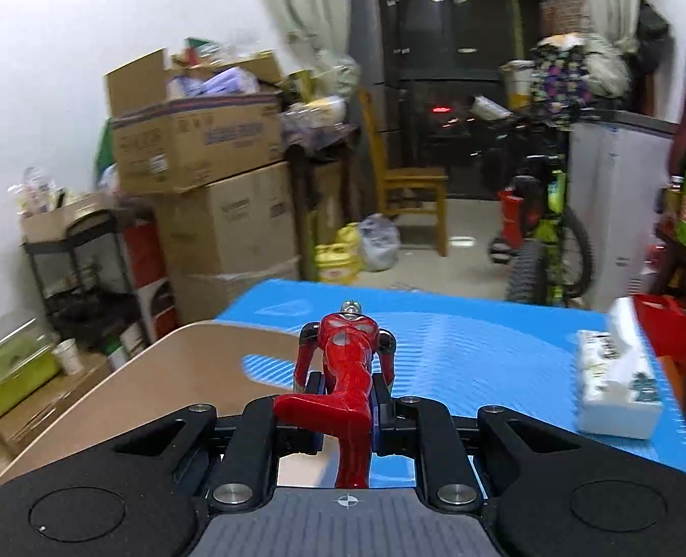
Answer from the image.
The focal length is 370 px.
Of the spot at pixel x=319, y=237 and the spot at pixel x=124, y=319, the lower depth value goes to the spot at pixel x=124, y=319.
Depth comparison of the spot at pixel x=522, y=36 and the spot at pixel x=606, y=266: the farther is the spot at pixel x=522, y=36.
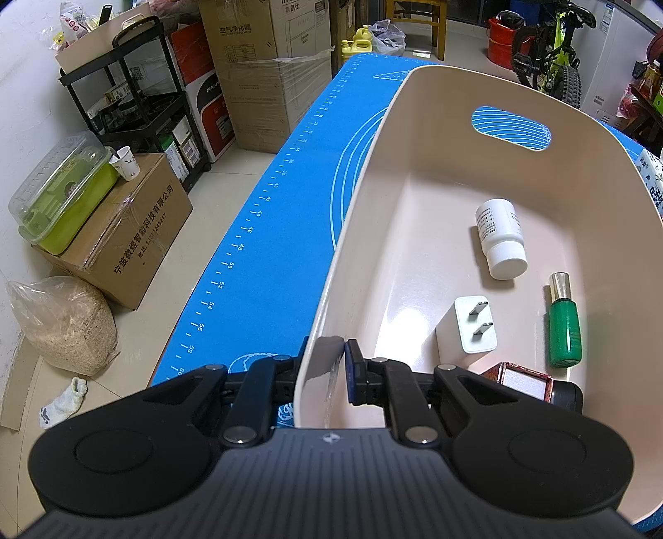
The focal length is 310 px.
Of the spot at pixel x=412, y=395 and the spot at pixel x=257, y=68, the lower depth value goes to the spot at pixel x=412, y=395.
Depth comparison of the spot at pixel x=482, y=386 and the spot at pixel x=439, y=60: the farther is the spot at pixel x=439, y=60.
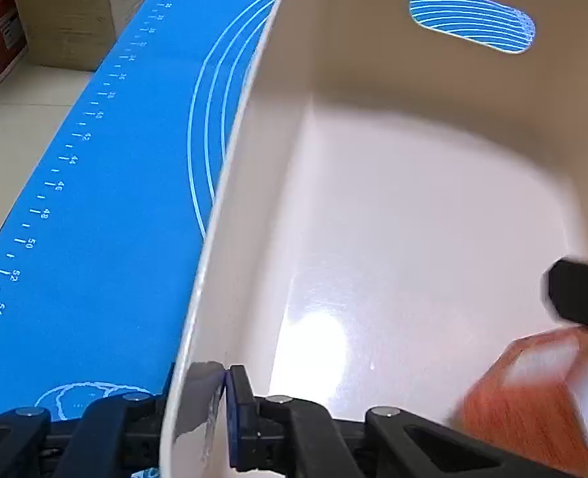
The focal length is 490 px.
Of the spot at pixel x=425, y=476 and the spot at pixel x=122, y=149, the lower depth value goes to the spot at pixel x=425, y=476.
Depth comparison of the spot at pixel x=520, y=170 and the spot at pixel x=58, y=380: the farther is the spot at pixel x=520, y=170.
